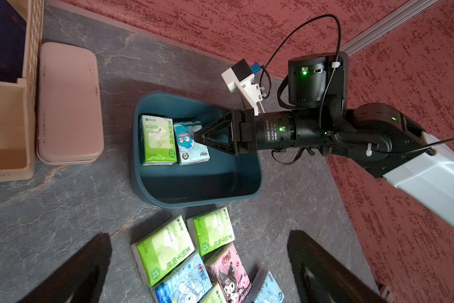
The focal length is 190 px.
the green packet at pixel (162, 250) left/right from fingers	5.0 centimetres left.
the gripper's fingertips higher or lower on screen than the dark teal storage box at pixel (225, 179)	Lower.
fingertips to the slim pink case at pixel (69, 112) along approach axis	16.8 centimetres.
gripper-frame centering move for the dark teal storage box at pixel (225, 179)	5.2 centimetres right, 16.2 centimetres down.
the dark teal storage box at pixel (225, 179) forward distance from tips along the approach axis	24.2 centimetres.
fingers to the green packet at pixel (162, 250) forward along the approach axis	9.5 centimetres.
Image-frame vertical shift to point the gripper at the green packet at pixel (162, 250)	Down.
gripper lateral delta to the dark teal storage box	5.2 centimetres right.
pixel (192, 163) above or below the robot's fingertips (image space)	Above.
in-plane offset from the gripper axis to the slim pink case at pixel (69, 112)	17.0 centimetres left, 0.2 centimetres up.
